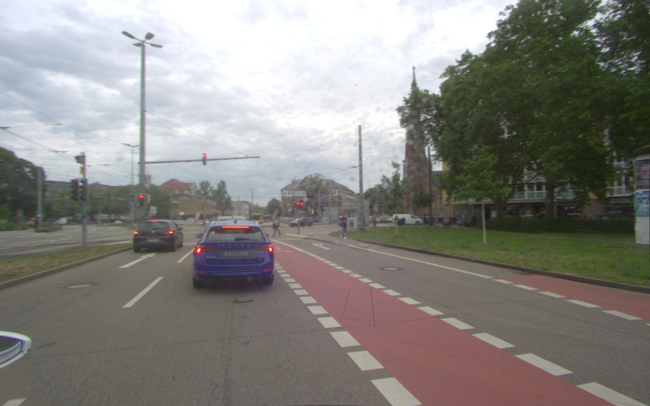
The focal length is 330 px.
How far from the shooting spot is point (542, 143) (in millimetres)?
22357

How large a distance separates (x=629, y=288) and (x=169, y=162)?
25.0 meters

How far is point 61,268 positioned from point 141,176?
15.0m

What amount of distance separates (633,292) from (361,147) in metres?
27.2

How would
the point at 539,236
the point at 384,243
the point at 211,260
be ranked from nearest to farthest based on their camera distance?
the point at 211,260 < the point at 384,243 < the point at 539,236

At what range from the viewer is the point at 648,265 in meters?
9.77

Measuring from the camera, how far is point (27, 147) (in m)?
19.5

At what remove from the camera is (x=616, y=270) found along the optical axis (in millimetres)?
9109

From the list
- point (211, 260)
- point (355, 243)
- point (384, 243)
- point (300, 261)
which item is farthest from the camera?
point (355, 243)

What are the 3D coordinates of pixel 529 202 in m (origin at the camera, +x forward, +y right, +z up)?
(47.77, 29.34, 0.88)

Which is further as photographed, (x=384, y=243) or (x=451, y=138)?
(x=451, y=138)

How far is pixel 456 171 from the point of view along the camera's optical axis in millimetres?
38386

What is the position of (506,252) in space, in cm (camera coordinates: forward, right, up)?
(1417, 771, -176)

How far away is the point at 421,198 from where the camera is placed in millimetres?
43446

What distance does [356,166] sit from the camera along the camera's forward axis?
3328 cm

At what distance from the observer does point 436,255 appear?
13.7 meters

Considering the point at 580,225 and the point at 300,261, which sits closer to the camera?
the point at 300,261

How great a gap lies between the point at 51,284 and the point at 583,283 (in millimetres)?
12458

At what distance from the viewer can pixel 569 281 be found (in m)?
8.15

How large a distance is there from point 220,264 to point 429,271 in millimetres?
5893

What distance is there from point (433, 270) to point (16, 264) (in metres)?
12.5

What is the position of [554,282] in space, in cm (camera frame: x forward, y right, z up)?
(800, 551, -169)

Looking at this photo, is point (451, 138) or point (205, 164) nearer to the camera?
point (205, 164)
